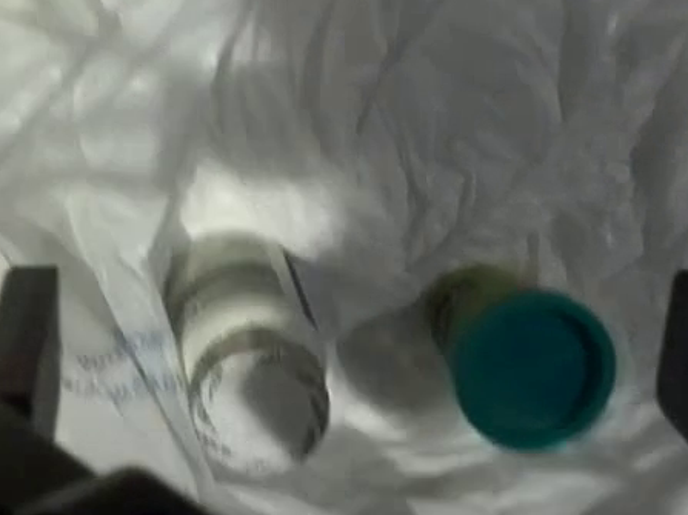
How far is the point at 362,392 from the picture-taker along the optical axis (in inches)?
16.37

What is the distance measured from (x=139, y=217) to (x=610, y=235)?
168 mm

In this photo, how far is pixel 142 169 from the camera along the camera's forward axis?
0.331 m

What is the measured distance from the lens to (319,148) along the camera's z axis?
1.239 feet

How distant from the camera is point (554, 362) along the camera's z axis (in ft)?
1.225

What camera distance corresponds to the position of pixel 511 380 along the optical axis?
1.222ft

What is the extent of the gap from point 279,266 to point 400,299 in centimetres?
5.2

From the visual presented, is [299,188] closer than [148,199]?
No

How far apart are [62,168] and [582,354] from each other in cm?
17.2

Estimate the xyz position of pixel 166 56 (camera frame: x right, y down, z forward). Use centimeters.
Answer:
(-5.1, -5.8, 32.1)

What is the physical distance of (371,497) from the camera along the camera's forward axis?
0.423 m

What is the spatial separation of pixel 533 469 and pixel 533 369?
70 mm

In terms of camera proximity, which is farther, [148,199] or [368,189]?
[368,189]

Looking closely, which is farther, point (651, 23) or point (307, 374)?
point (651, 23)

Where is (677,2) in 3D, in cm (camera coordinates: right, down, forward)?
(10.5, -8.3, 37.8)

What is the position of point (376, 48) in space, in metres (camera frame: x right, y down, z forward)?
(0.010, -0.068, 0.368)

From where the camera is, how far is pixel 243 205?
0.380 m

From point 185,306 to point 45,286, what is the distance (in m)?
0.211

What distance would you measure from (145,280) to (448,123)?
0.378 ft

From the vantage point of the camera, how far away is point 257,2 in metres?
0.348

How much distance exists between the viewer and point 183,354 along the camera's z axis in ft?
1.132
